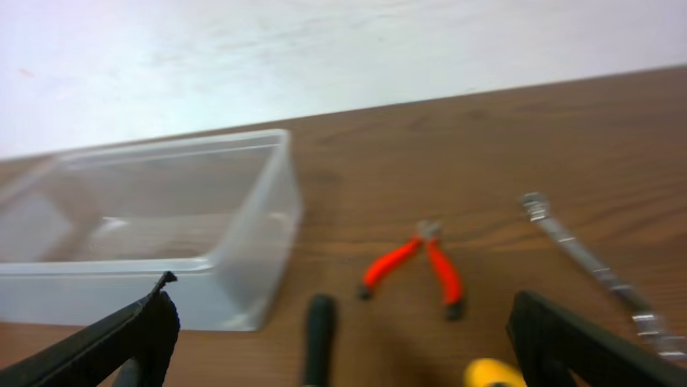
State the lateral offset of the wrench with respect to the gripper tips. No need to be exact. Right 20 cm.
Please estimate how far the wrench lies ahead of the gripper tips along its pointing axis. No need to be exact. 9 cm.
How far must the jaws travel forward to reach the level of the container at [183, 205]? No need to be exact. 31 cm.
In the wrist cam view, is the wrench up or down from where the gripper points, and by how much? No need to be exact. Down 11 cm.
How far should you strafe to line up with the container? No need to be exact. Left 20 cm.
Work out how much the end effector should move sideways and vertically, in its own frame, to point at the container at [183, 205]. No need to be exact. Left 20 cm, down 12 cm.
